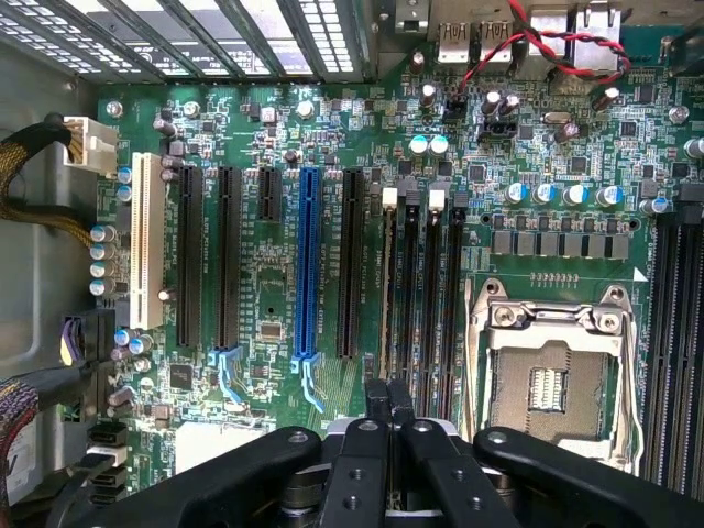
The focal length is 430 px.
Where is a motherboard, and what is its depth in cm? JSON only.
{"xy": [306, 242], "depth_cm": 20.5}
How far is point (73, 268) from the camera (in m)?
0.22
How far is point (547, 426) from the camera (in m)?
0.20
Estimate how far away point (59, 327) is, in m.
0.21
